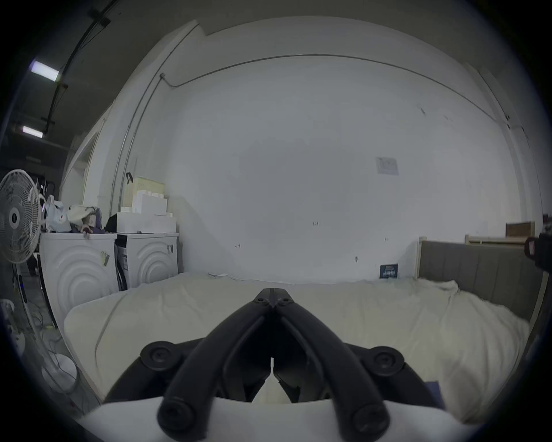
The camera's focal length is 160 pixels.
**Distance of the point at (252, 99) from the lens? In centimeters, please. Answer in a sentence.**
In camera coordinates, the point at (252, 99) has a depth of 141 cm.

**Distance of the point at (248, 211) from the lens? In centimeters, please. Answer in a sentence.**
In camera coordinates, the point at (248, 211) has a depth of 135 cm.

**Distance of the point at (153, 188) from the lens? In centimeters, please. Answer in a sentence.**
In camera coordinates, the point at (153, 188) has a depth of 121 cm.

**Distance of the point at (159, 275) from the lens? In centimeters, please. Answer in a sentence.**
In camera coordinates, the point at (159, 275) has a depth of 107 cm.

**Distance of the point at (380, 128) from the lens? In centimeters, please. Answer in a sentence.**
In camera coordinates, the point at (380, 128) has a depth of 118 cm.

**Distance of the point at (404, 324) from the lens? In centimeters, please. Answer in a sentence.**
In camera coordinates, the point at (404, 324) has a depth of 44 cm.

